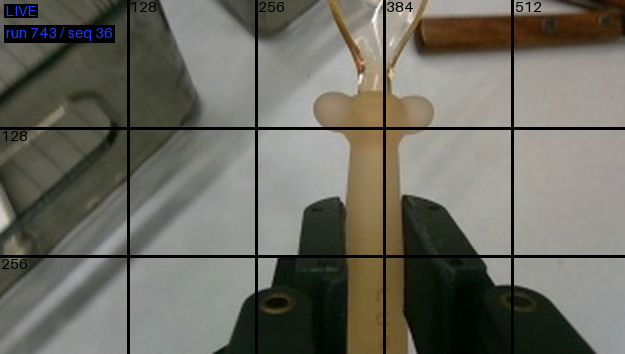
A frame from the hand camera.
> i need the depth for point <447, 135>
Approx. 192 mm
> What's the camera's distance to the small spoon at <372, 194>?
Approx. 80 mm
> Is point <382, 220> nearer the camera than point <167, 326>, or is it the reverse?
Point <382, 220>
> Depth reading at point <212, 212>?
Approx. 178 mm
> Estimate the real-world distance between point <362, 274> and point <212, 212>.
Approx. 108 mm
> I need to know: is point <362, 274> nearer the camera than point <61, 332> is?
Yes
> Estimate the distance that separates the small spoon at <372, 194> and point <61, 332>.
Approx. 143 mm
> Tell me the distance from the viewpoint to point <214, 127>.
Approx. 190 mm
